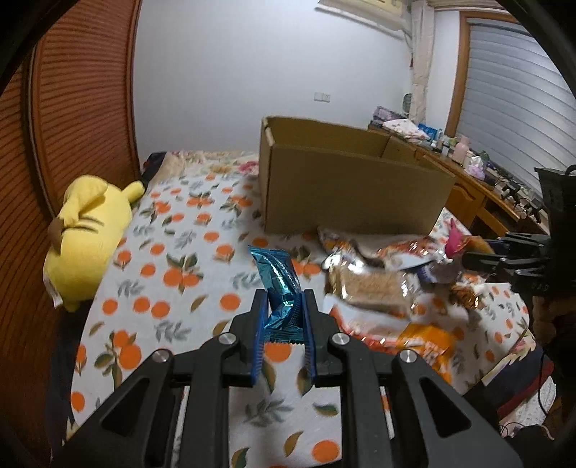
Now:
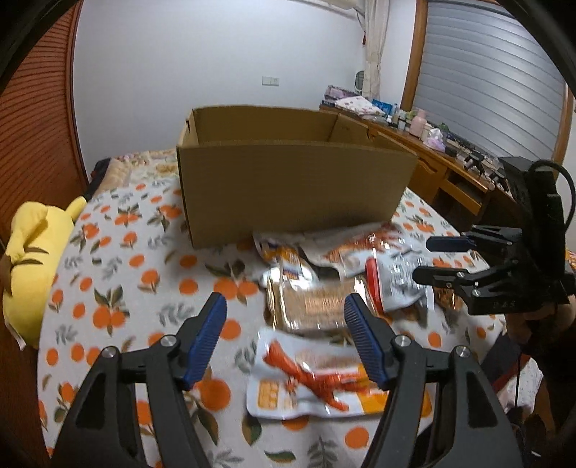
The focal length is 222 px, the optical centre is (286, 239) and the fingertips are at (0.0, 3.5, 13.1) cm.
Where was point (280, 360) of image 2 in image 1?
[338, 322]
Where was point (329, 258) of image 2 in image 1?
[379, 254]
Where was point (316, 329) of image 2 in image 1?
[367, 303]
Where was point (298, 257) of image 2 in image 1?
[354, 250]
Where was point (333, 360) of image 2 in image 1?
[379, 327]
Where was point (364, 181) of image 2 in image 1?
[412, 195]
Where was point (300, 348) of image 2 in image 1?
[353, 316]
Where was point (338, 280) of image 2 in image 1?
[384, 271]
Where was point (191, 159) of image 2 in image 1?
[279, 157]
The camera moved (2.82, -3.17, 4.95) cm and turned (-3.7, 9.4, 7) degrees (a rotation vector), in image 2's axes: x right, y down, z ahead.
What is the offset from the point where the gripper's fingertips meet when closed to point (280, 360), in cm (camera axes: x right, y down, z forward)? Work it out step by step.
Match in image 1: (338, 322)
Lens distortion: too large to triangulate
Depth by eye ~ 14.5 cm
Right of the camera ~ -0.5 cm
Down from the camera ~ 8.9 cm
From the fingertips = (right, down, depth) - fingertips = (-0.5, 8.9, 14.5) - (0.0, 3.5, 13.1) = (-0.5, 5.4, 1.4) cm
Between the fingers? no
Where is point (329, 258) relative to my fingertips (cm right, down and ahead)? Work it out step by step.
Match in image 1: (379, 254)
Lens distortion: small
Without the rotation = (379, 254) rotated by (3.7, -9.4, -7) degrees = (339, 231)
Disparity in y = 231 - 258 = -27 px
Pixels from centre = 231 - 239 = -8 px
Depth = (focal length * move down - pixels from centre * move ahead) / disparity = (222 * (-3.17) - (-8) * 4.95) / (-27) = (-703.74 - (-39.6)) / (-27) = -664.14 / (-27) = 24.6 cm
Right of the camera = (x - centre x) * depth / focal length = (329 - 286) * 24.6 / 222 = 4.8 cm
Down from the camera = (y - centre y) * depth / focal length = (258 - 239) * 24.6 / 222 = 2.1 cm
From the fingertips = (right, down, depth) - fingertips = (4.8, 2.1, 24.6) - (0.0, 3.5, 13.1) = (4.8, -1.4, 11.5) cm
Between the fingers? no
